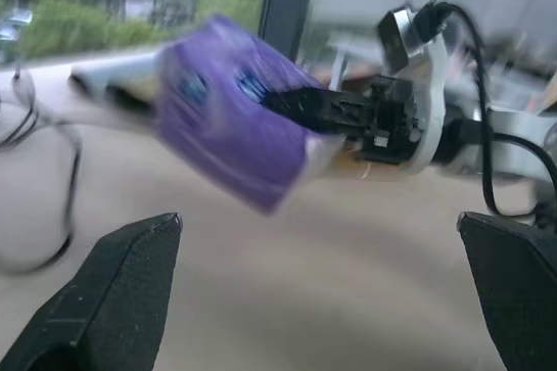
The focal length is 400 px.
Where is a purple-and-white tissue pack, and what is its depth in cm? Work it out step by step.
Position in the image: (219, 68)
Endpoints: (200, 170), (283, 55)
Size in pixels = sqrt((283 - 200)^2 + (170 - 55)^2) = 142 px
Real size ≈ 10.3 cm
Depth = focal length * real size / size in pixels = 400 * 10.3 / 142 = 29.0 cm
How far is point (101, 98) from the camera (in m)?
0.51
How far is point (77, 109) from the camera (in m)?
0.51
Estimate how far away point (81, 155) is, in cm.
41.7
